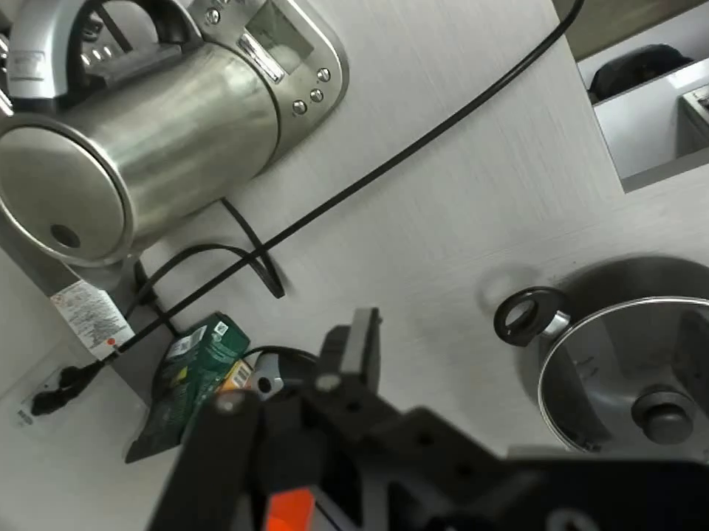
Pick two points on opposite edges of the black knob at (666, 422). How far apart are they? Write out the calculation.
Physical span ~ 4.3 cm
Edges: (666, 403), (666, 444)
Apparent span = 444 - 403 = 41 px
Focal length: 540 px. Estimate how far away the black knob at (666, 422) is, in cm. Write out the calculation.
Depth = focal length * physical span / apparent span = 540 * 4.3 / 41 = 56.6 cm
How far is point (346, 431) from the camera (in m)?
0.101
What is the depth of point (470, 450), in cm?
8.9
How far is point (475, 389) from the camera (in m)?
0.787
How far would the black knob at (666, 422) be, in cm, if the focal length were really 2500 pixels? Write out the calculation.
Depth = focal length * physical span / apparent span = 2500 * 4.3 / 41 = 262.2 cm
